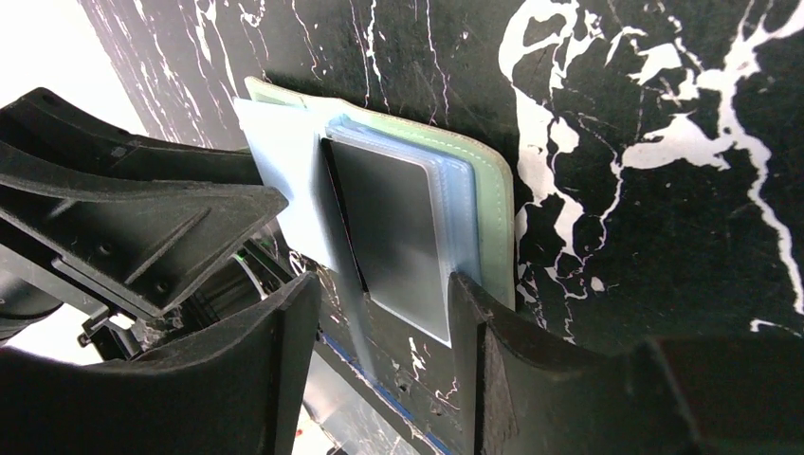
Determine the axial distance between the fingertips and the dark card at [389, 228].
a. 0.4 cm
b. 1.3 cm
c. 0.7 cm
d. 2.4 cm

d.

